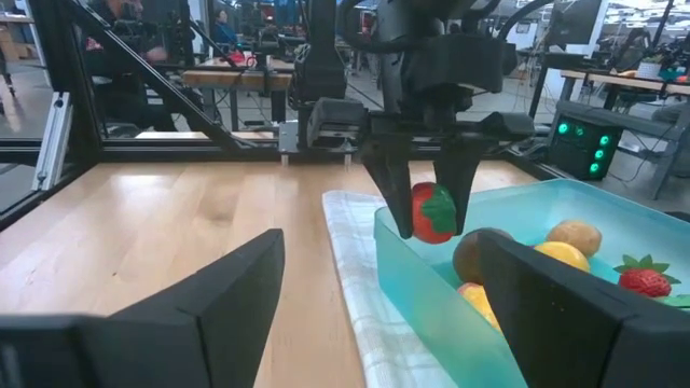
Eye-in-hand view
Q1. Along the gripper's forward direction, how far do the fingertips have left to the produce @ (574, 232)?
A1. Roughly 20.4 cm.

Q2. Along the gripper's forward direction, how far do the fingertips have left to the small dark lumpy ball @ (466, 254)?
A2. Roughly 15.2 cm.

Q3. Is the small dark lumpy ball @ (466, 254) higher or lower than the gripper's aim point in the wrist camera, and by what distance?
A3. Down 9.4 cm.

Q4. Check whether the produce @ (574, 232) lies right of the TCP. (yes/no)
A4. Yes.

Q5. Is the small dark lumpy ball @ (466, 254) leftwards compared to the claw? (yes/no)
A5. No.

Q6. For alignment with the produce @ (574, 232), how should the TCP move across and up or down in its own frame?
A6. Right 21.2 cm and down 10.0 cm.

